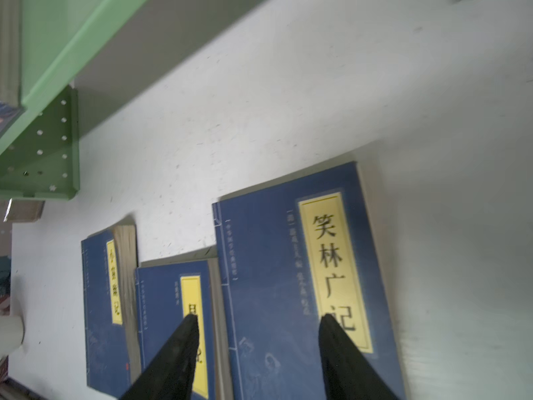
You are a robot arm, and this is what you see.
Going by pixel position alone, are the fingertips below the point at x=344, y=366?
Nope.
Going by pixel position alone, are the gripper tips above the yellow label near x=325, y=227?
Nope.
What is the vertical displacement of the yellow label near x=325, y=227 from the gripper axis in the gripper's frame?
Up: 0.3 cm.
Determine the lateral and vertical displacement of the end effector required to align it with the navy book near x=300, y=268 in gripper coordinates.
Right: 3.2 cm and down: 2.7 cm.
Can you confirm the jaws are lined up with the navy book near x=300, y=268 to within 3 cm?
Nope.
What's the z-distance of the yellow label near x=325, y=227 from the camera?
~15.0 cm.
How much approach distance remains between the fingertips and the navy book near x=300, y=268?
~5.9 cm.
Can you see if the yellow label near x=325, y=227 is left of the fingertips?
Nope.
